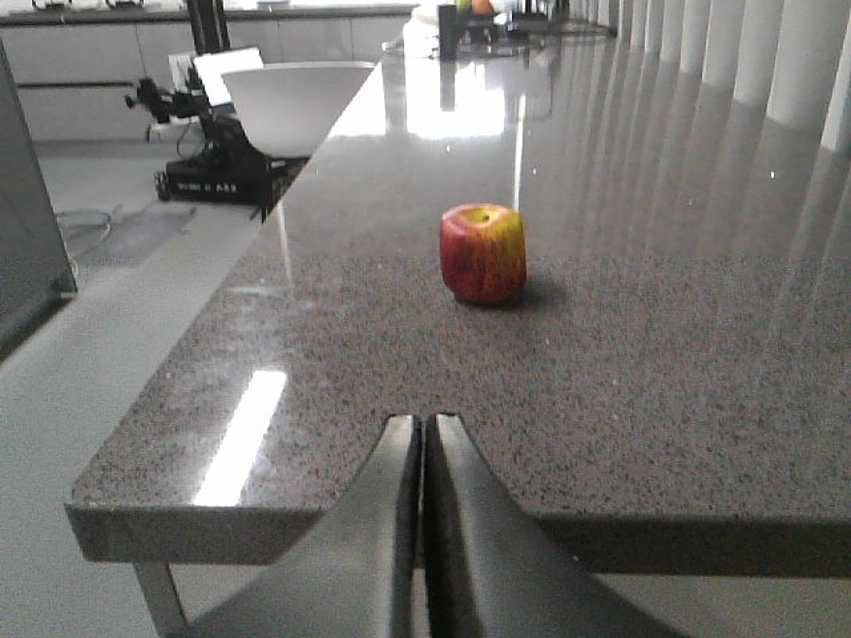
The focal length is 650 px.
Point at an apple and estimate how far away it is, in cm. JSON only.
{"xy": [483, 245], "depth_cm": 46.2}
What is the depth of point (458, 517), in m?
0.087
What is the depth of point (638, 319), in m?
0.453
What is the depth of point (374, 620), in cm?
6.3
